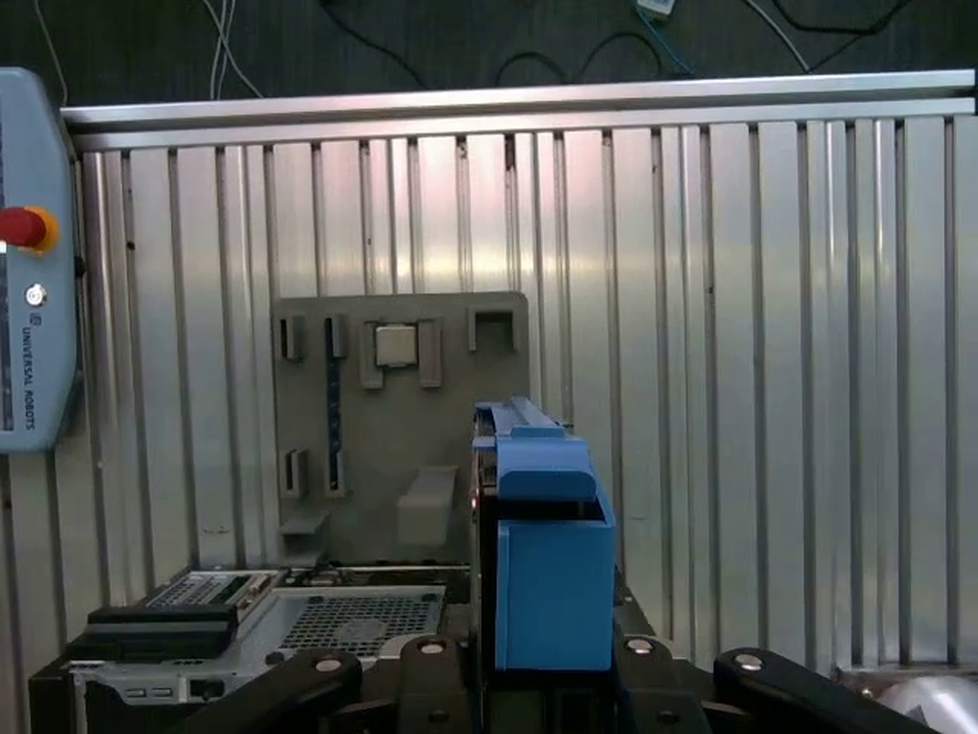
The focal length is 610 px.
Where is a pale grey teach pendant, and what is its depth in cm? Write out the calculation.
Location: (23, 276)
Endpoints: (38, 78), (38, 450)
Size in pixels = 450 − 78 = 372 px
Real size ≈ 28.7 cm
Depth = focal length × real size / size in pixels = 610 × 28.7 / 372 = 47.1 cm
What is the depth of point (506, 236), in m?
0.50
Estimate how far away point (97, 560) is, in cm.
51.2
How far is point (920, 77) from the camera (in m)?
0.49
